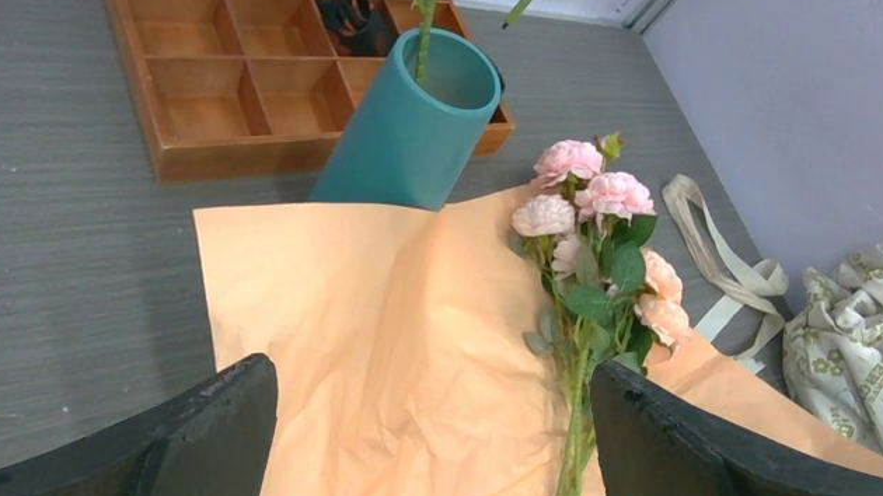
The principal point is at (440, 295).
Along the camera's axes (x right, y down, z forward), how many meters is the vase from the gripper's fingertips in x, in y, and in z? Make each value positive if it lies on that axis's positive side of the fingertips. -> (-0.014, -0.117, 0.209)
